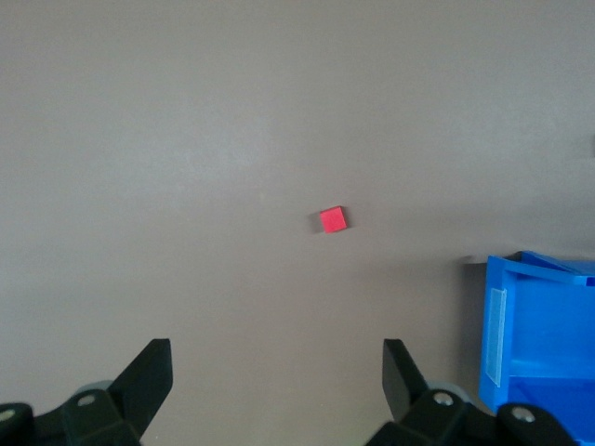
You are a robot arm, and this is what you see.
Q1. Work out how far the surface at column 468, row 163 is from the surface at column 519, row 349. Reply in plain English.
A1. The vector from the surface at column 468, row 163 to the surface at column 519, row 349 has a length of 31.3 cm.

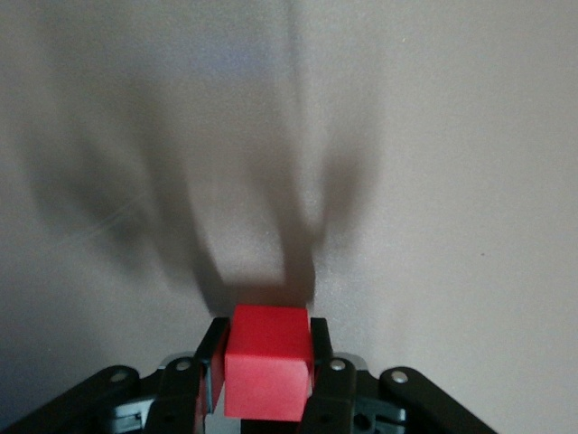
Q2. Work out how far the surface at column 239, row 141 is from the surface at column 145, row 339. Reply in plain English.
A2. The vector from the surface at column 239, row 141 to the surface at column 145, row 339 has a length of 11.4 cm.

